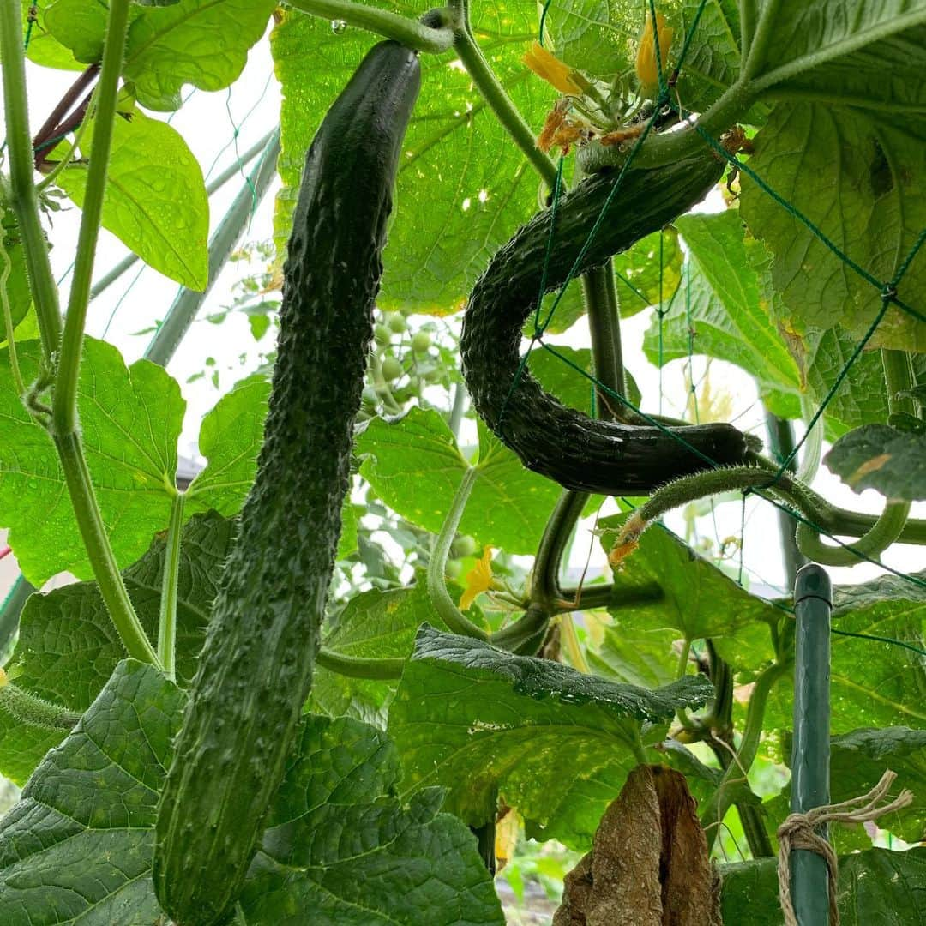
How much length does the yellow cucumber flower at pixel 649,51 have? I'd put the yellow cucumber flower at pixel 649,51 at 4 cm.
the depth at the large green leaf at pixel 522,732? Depth: 77 cm.
